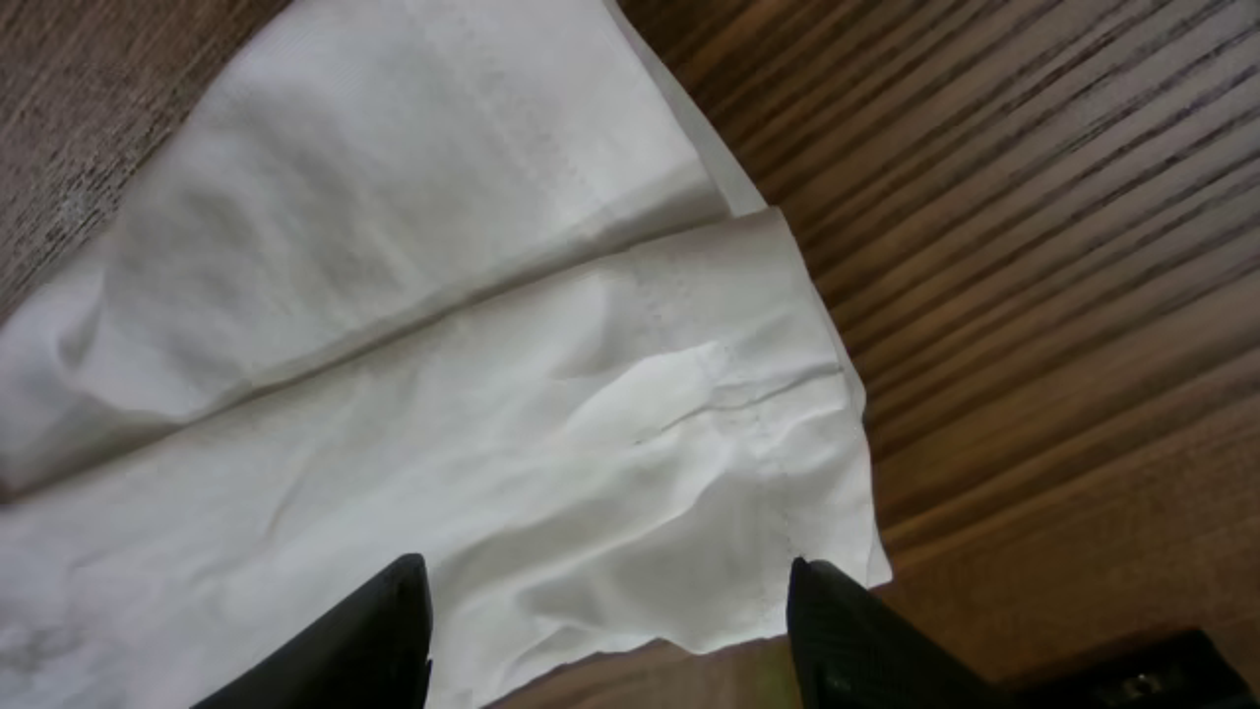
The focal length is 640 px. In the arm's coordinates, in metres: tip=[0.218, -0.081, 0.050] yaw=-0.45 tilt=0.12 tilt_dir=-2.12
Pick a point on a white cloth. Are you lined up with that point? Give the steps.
White cloth: at (587, 440)
Going straight down, the gripper lands at: (628, 380)
Offset right in the picture ≈ -0.009 m
Offset up in the picture ≈ -0.018 m
Picture right, in the arm's axes = (cos(yaw), sin(yaw)) = (cos(-0.45), sin(-0.45)) = (0.900, -0.435)
Picture up, in the arm's axes = (-sin(yaw), cos(yaw)) = (0.435, 0.900)
Move = offset right × picture right + offset up × picture up = -0.009 × (0.900, -0.435) + (-0.018) × (0.435, 0.900) = (-0.016, -0.012) m
New position = tip + move = (0.218, -0.081) + (-0.016, -0.012) = (0.202, -0.093) m
Distance to move = √((-0.016)² + (-0.012)²) = 0.02000 m
Lined up (within 0.02 m)? 0.02000 ≥ 0.02, so no
